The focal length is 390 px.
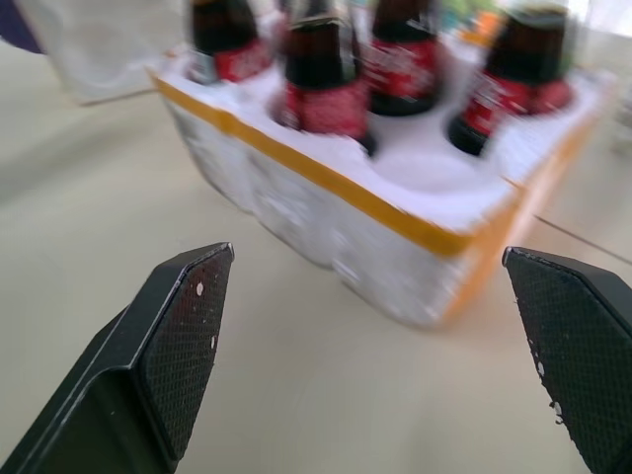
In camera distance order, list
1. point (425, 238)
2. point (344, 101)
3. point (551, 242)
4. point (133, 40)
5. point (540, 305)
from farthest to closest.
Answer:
1. point (133, 40)
2. point (551, 242)
3. point (344, 101)
4. point (425, 238)
5. point (540, 305)

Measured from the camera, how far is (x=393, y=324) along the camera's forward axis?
0.24 metres

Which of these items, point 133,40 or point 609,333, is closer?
point 609,333

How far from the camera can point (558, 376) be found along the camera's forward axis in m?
0.08

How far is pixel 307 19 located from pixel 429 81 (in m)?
0.09

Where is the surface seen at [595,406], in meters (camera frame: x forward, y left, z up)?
(0.067, -0.049, -0.030)

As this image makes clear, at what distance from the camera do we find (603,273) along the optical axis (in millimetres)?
74

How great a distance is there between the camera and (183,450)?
69mm

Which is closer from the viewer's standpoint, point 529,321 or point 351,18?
point 529,321

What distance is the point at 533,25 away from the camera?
18.3 centimetres

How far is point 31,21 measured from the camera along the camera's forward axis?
0.37 metres

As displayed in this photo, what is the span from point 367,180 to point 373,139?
0.261 feet

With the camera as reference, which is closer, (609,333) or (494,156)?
(609,333)

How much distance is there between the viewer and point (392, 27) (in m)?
0.23

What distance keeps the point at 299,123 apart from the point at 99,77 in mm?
324

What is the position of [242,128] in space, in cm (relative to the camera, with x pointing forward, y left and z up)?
(21.7, 3.9, 6.0)

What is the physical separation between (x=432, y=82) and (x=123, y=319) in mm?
236

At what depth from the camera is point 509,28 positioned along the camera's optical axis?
19.1 centimetres

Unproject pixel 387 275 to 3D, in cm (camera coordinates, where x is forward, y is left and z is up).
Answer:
(19.9, -3.9, -2.0)

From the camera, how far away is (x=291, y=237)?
25.8 centimetres

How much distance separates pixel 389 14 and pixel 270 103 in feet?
0.29

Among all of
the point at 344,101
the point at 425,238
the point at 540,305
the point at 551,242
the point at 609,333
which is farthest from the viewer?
the point at 551,242
